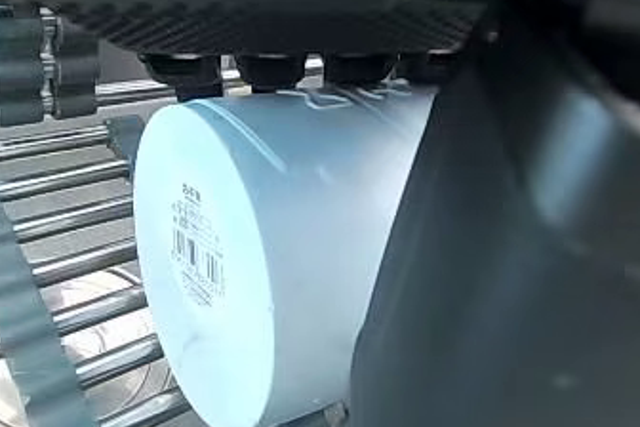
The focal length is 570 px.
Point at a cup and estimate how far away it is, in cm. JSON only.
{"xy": [260, 273], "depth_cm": 8.2}
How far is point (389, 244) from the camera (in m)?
0.072
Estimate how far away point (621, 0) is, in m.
0.045
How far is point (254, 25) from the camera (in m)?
0.069
